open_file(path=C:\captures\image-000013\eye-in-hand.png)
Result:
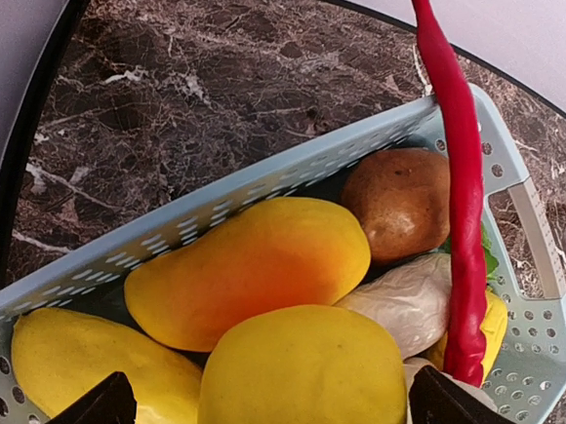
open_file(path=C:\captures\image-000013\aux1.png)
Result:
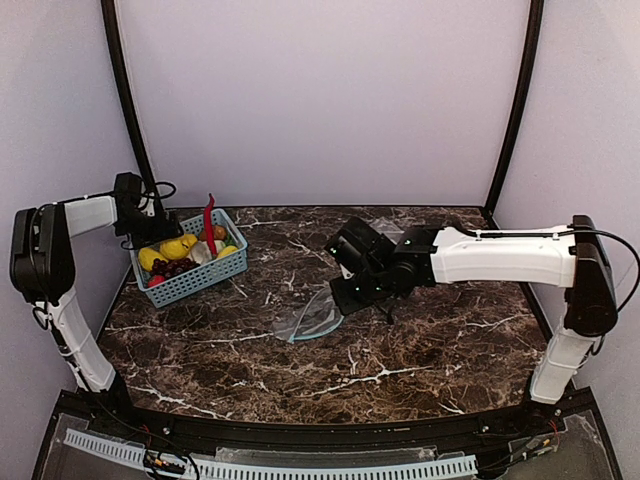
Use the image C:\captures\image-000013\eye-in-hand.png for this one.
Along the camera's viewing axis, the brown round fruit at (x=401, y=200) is 168 millimeters out.
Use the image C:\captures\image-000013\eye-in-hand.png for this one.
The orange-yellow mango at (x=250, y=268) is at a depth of 135 millimeters.
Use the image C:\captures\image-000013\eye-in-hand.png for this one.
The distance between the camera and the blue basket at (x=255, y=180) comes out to 117 millimeters.
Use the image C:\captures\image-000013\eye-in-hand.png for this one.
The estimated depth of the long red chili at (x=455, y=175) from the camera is 138 millimeters.
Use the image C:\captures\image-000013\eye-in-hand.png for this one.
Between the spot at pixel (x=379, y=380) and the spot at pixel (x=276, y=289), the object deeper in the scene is the spot at pixel (x=276, y=289).
